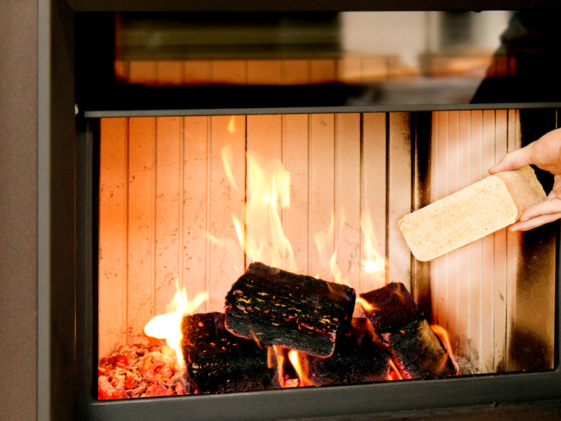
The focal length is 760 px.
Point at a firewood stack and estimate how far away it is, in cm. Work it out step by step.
Position in the image: (308, 334)
Opposite edges: (183, 334), (436, 337)
Span in pixels = √((436 − 183)² + (337 − 334)²) = 253 px
Actual span ≈ 31.1 cm
Distance from the camera = focal length × actual span ÷ span in pixels = 760 × 31.1 ÷ 253 = 93.4 cm
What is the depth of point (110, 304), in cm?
97.4
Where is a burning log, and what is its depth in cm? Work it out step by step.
Position in the image: (289, 309)
Opposite edges: (225, 299), (350, 319)
Span in pixels = √((350 − 225)² + (319 − 299)²) = 127 px
Actual span ≈ 15.4 cm
Distance from the camera = focal length × actual span ÷ span in pixels = 760 × 15.4 ÷ 127 = 92.2 cm
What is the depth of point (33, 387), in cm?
79.3
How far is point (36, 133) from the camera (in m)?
0.790
